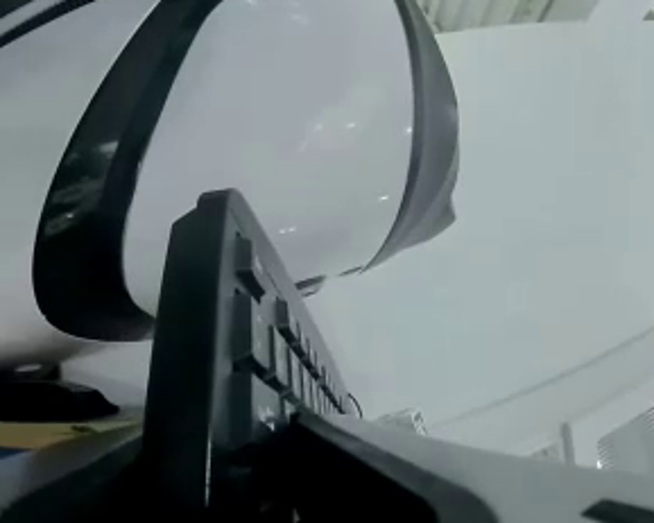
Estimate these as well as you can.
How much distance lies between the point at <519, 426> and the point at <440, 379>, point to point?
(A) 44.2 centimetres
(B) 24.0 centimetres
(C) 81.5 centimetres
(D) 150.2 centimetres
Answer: B
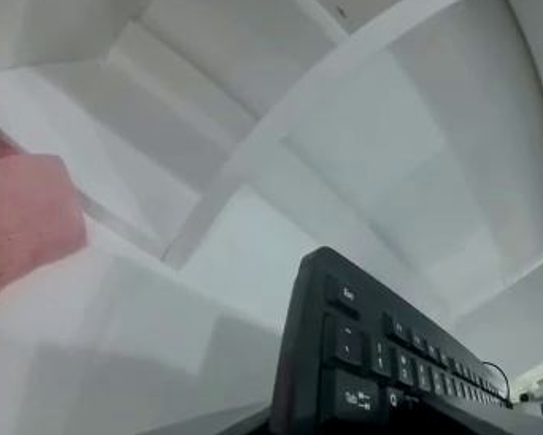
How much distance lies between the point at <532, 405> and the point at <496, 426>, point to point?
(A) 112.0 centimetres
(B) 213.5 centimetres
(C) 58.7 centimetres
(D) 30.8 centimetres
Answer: D
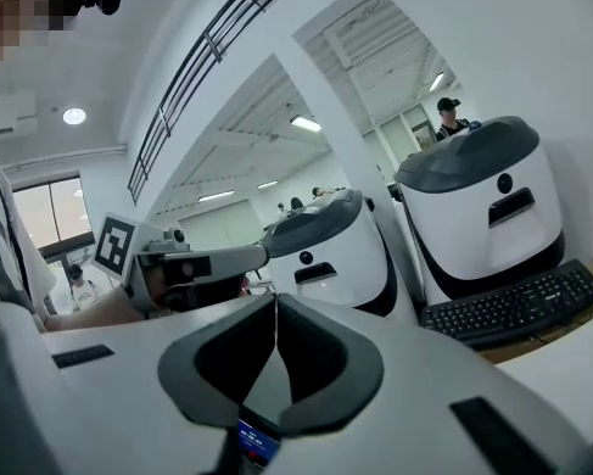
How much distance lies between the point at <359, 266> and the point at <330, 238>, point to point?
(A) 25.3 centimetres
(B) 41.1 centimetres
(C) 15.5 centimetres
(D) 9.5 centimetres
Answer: C
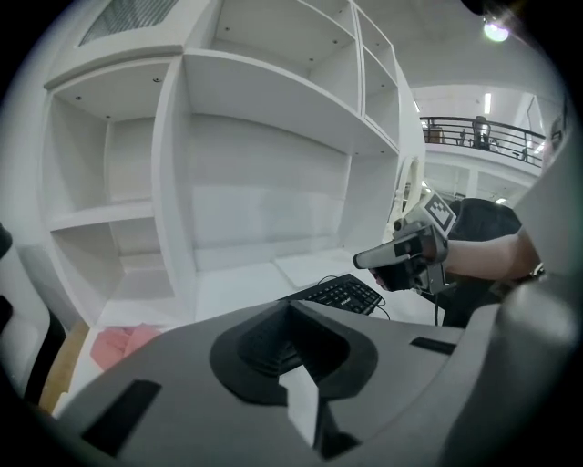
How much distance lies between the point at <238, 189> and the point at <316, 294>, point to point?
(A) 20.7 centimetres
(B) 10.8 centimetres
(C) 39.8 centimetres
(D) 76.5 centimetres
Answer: C
